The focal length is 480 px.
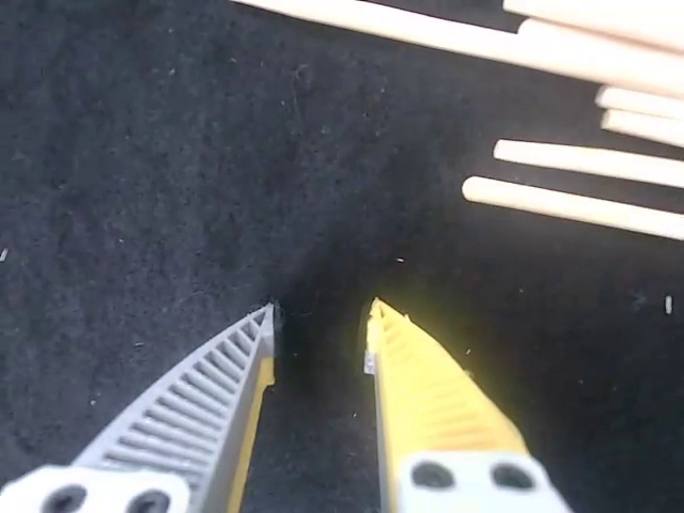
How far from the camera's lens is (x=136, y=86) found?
0.304 ft

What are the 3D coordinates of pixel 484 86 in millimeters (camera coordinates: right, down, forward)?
(27, -32, 91)

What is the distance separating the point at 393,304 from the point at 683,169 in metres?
0.061

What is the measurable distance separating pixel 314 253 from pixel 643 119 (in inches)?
2.67

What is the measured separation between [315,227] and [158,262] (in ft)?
0.110

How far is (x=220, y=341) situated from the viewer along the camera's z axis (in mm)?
96

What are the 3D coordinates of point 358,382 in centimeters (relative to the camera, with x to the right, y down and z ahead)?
(0.4, 2.7, 10.4)

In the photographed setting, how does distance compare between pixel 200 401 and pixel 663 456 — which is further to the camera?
pixel 663 456

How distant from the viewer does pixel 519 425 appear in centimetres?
10.6

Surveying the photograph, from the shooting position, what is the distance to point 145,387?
0.106 meters

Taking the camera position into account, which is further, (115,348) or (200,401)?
(115,348)

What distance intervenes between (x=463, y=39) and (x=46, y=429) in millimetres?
121

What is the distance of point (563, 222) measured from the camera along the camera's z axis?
9.6 cm

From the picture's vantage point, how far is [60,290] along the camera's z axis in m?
0.102

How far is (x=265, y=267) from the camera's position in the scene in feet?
0.327

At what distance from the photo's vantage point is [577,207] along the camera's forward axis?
95mm

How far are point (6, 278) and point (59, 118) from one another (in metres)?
0.036

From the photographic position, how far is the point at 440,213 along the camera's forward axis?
0.096 m

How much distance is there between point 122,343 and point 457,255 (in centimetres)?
7.3

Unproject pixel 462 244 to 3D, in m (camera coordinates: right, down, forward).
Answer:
(0.024, -0.002, 0.097)
